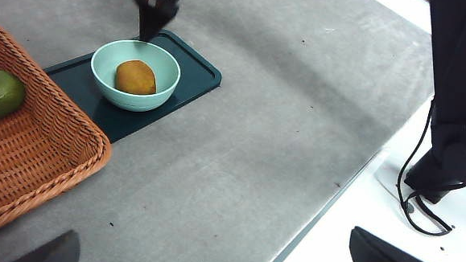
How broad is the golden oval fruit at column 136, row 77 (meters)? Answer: About 0.055 meters across.
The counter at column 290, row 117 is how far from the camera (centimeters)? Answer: It's roughly 60.3 centimeters from the lens.
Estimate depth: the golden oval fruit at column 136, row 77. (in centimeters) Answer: 51.2 centimeters from the camera.
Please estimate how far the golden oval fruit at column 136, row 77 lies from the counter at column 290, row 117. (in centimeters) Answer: Close to 25.7 centimeters.
